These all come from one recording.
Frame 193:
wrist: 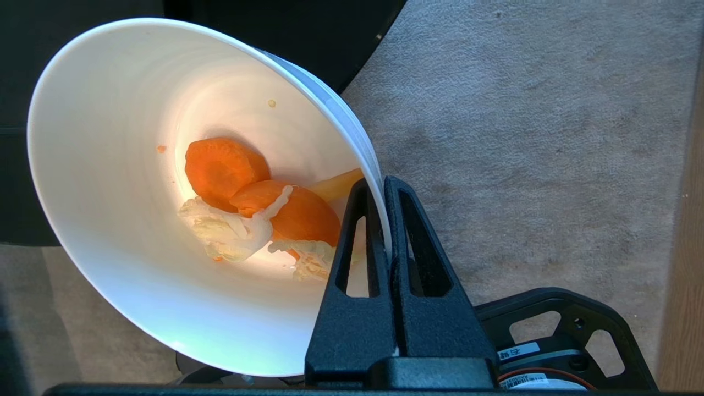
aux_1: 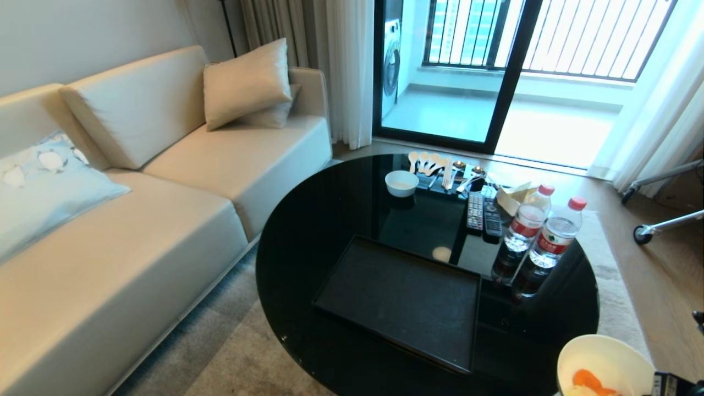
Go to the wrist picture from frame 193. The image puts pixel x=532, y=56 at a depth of 24 inches.
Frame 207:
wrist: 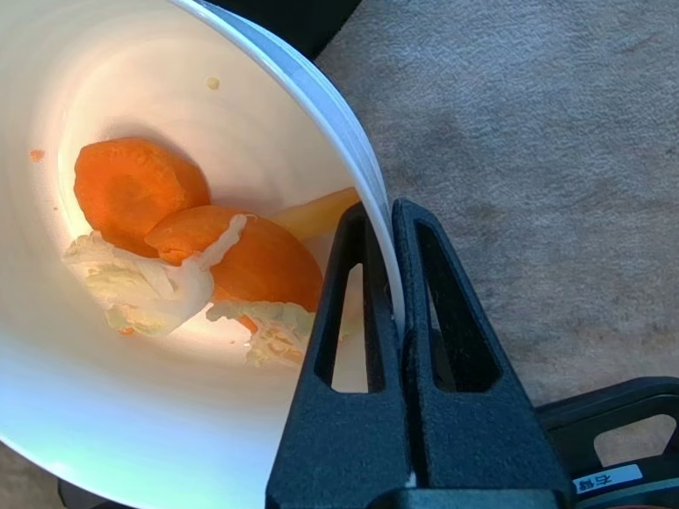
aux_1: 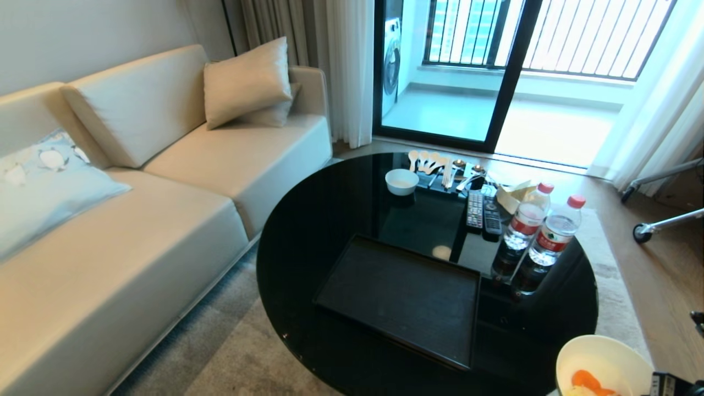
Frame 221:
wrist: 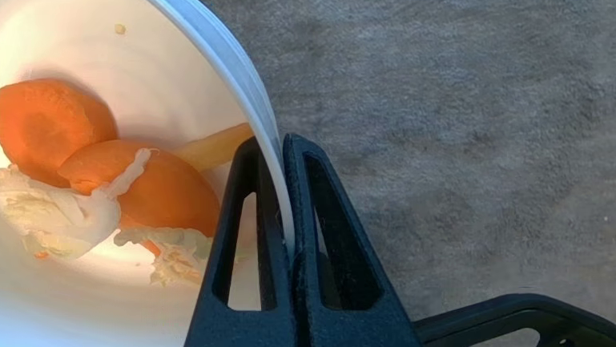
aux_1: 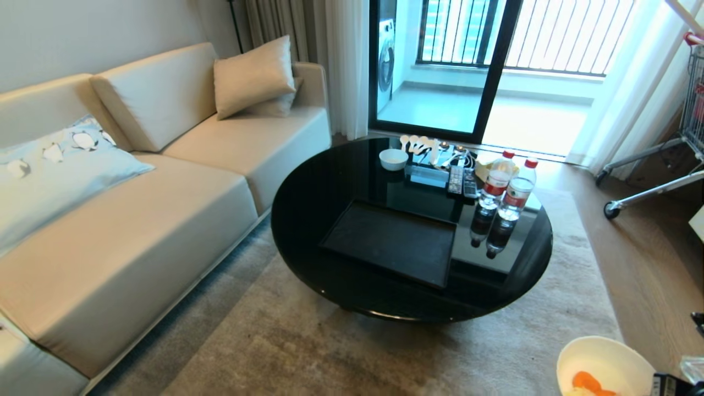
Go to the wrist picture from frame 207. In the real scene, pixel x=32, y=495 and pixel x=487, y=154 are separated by 36 inches, point to point.
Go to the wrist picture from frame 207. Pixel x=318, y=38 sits 11 inches from the camera.
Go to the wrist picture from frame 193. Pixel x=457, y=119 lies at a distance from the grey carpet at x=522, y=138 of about 5 inches.
